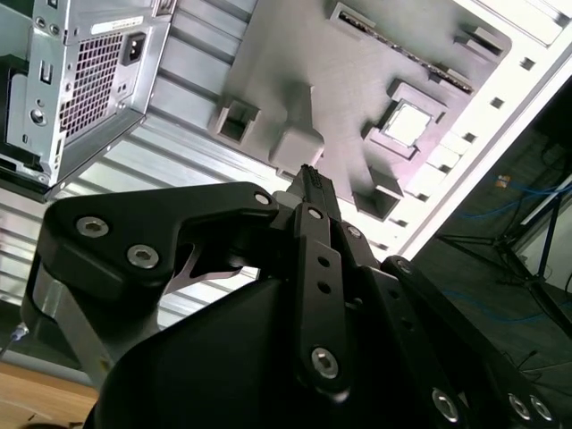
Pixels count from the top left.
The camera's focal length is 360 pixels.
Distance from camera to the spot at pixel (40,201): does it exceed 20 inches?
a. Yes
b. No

b. No

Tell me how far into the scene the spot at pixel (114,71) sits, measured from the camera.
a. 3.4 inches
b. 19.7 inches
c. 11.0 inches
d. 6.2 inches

c. 11.0 inches

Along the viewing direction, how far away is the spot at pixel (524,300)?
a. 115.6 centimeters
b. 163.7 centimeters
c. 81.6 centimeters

b. 163.7 centimeters

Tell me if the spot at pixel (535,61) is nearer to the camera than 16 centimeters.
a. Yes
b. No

b. No

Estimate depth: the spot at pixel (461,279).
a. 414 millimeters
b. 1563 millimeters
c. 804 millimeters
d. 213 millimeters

b. 1563 millimeters

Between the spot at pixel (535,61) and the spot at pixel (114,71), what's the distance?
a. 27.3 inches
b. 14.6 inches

b. 14.6 inches

